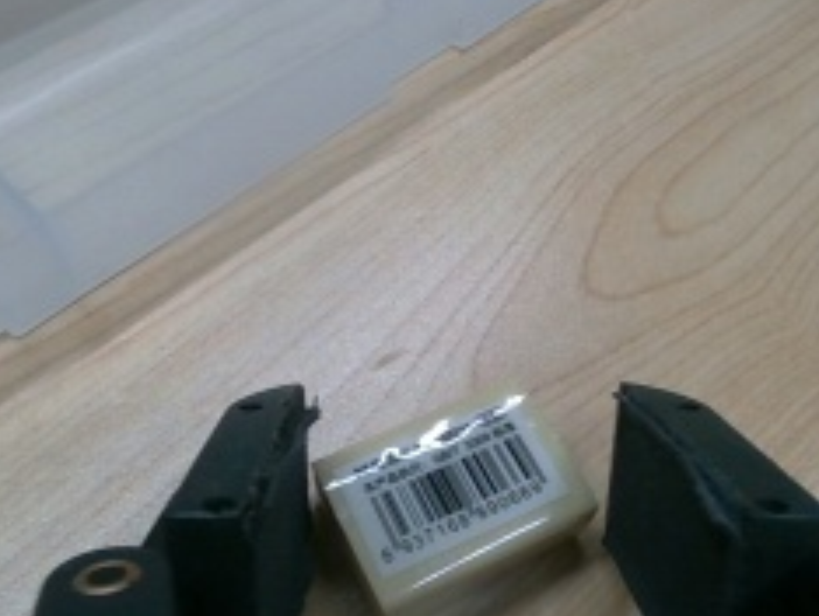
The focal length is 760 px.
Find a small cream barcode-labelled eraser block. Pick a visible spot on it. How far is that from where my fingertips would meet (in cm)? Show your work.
Where the fingertips would meet: at (453, 453), depth ≈ 11.4 cm
Small cream barcode-labelled eraser block: at (456, 491), depth ≈ 10.2 cm
Ahead = object depth - fingertip depth = 10.2 - 11.4 = -1.2 cm
Right of the fingertips ≈ 0.0 cm
Down from the fingertips ≈ 0.4 cm
Distance = √(ahead² + right² + down²) = √((-1.2)² + 0.0² + 0.4²) = 1.3 cm
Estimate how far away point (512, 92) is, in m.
0.158
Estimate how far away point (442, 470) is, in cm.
10.4
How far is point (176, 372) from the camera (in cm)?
12.3
